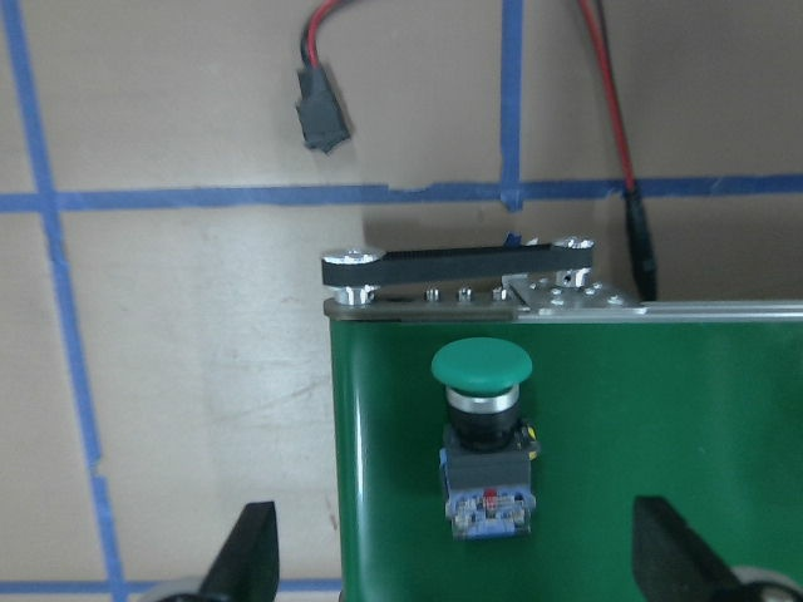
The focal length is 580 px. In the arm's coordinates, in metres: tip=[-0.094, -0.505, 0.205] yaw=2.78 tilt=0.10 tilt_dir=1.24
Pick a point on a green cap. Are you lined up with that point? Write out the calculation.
Green cap: at (481, 366)
Going straight down, the gripper lands at: (434, 391)
Offset right in the image ≈ 0.019 m
Offset up in the image ≈ 0.015 m
Image right, in the arm's axes = (cos(yaw), sin(yaw)) = (cos(2.78), sin(2.78)) = (-0.935, 0.354)
Image up, in the arm's axes = (-sin(yaw), cos(yaw)) = (-0.354, -0.935)
Move = offset right × image right + offset up × image up = 0.019 × (-0.935, 0.354) + 0.015 × (-0.354, -0.935) = (-0.023, -0.007) m
Goal = tip + move = (-0.094, -0.505) + (-0.023, -0.007) = (-0.117, -0.512) m
Distance to move = √((-0.023)² + (-0.007)²) = 0.024 m
Lined up (within 0.02 m)? 0.024 ≥ 0.02, so no
